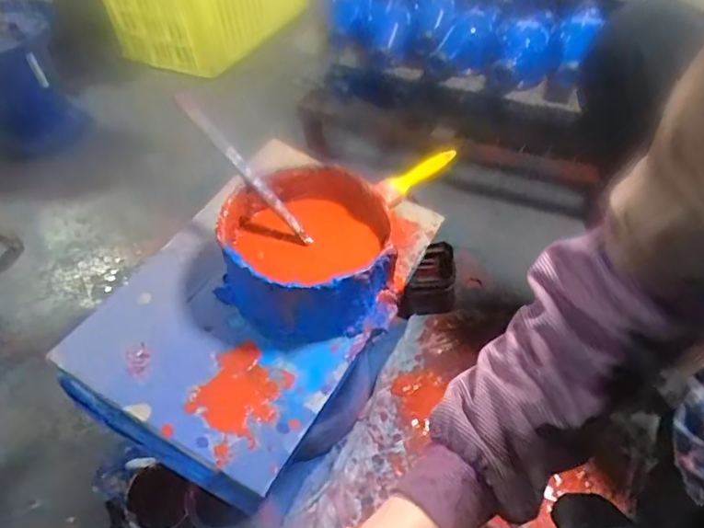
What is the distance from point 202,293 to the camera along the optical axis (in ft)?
1.947

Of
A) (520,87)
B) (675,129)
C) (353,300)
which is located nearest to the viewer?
(675,129)

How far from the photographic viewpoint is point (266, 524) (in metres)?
0.656

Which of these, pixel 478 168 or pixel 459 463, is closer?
pixel 459 463

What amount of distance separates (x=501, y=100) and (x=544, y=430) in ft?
2.258

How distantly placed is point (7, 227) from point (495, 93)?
901 millimetres

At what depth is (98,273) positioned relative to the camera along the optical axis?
39.44 inches

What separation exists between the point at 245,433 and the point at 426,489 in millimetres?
223

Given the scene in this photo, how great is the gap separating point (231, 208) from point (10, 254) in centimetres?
68.8

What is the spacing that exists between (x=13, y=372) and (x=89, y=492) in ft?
0.874

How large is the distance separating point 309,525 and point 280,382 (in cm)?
22.7

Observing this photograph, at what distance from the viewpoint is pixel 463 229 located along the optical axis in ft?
3.057

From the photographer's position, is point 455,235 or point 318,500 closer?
point 318,500

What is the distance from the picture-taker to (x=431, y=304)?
2.765 ft

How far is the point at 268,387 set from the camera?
0.534m

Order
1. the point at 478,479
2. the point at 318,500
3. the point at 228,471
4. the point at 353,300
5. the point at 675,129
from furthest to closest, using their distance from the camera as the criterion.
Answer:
the point at 318,500 → the point at 353,300 → the point at 228,471 → the point at 478,479 → the point at 675,129

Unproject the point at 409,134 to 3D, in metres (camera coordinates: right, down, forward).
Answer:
(0.097, -0.217, 0.945)

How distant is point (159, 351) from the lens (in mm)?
547

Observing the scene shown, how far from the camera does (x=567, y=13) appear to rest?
0.877 metres

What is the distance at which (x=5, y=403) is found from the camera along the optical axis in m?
0.844

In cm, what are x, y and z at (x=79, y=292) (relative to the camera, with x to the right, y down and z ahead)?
(-46.7, 4.8, 96.6)

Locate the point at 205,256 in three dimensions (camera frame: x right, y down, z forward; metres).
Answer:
(-0.161, -0.009, 0.621)
